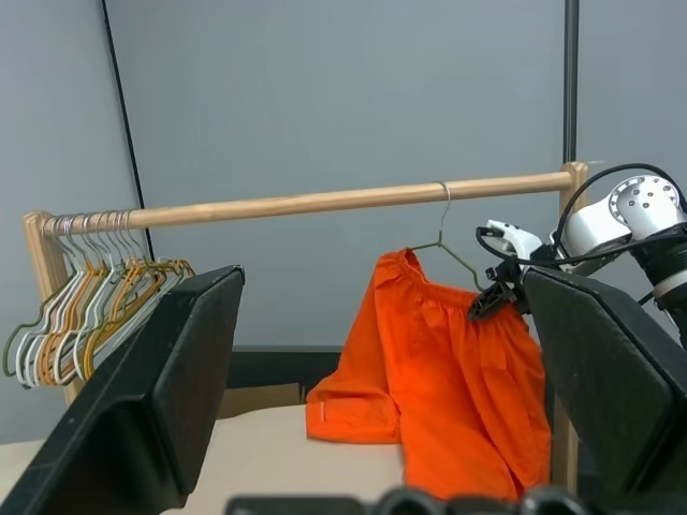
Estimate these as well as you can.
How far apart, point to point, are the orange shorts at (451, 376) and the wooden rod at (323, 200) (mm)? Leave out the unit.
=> 311
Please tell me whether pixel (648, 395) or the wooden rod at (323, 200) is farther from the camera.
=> wooden rod at (323, 200)
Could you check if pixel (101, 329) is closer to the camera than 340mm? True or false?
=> false
